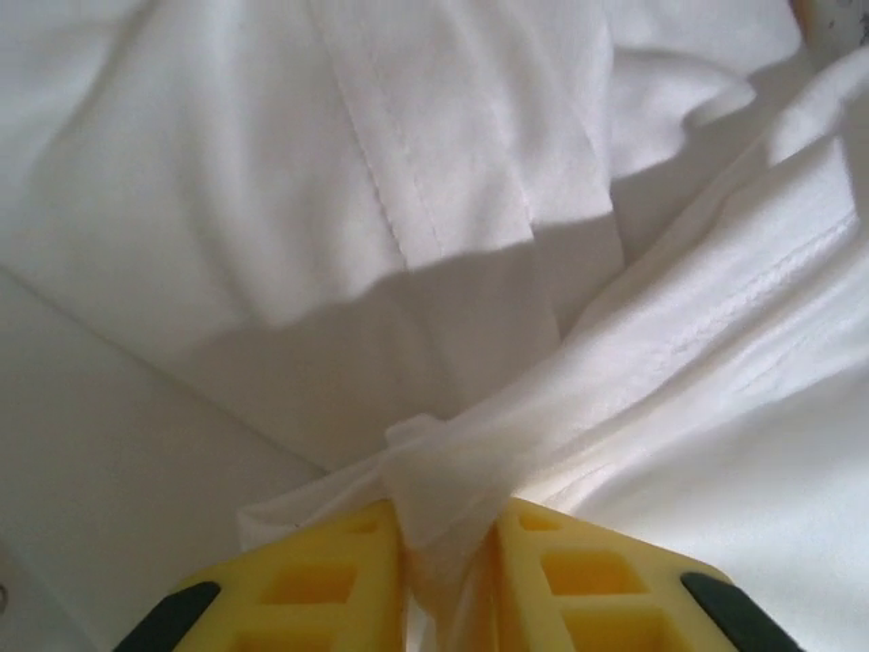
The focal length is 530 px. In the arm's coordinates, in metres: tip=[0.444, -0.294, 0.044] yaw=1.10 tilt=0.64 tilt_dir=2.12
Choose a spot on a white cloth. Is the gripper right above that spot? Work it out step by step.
White cloth: at (357, 218)
Going straight down, the gripper lands at: (413, 494)
Gap right in the picture ≈ -0.012 m
Gap up in the picture ≈ 0.059 m
Picture right, in the arm's axes = (cos(yaw), sin(yaw)) = (cos(1.10), sin(1.10)) = (0.454, 0.891)
Picture up, in the arm's axes = (-sin(yaw), cos(yaw)) = (-0.891, 0.454)
Move = gap right × picture right + gap up × picture up = -0.012 × (0.454, 0.891) + 0.059 × (-0.891, 0.454) = (-0.058, 0.016) m
Goal = tip + move = (0.444, -0.294) + (-0.058, 0.016) = (0.386, -0.278) m
Distance to move = √((-0.058)² + 0.016²) = 0.060 m
Lined up (within 0.02 m)? 0.060 ≥ 0.02, so no
